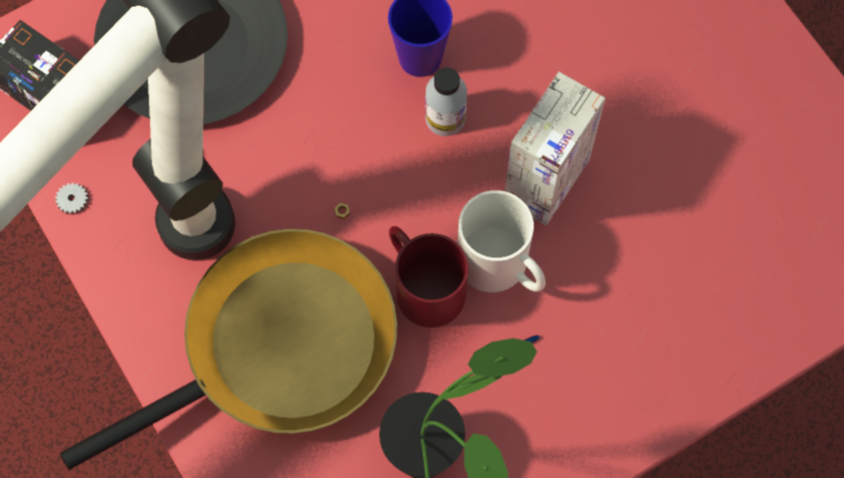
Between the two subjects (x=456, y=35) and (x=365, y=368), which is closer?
(x=365, y=368)

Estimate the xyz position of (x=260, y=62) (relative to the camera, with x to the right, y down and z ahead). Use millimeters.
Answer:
(-198, -216, 1898)

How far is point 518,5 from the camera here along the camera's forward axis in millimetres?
1938

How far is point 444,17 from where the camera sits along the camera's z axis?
6.052 feet

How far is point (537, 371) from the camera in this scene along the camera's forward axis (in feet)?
5.830

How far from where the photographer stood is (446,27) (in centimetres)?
184.6

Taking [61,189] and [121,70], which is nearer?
[121,70]

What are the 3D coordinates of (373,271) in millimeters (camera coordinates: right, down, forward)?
(-55, 37, 1773)

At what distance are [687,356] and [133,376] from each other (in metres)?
0.636

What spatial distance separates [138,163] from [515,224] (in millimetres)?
436

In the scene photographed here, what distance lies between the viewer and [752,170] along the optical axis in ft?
6.108

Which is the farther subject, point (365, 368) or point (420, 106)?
point (420, 106)

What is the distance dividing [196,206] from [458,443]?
1.259 ft

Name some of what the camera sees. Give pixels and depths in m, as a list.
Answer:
- pan (277, 339): 1.786 m
- mug (429, 277): 1.812 m

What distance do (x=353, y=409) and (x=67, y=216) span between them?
427 millimetres

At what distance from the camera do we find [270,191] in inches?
72.94

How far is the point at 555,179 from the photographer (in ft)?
5.580

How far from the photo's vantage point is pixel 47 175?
1368mm
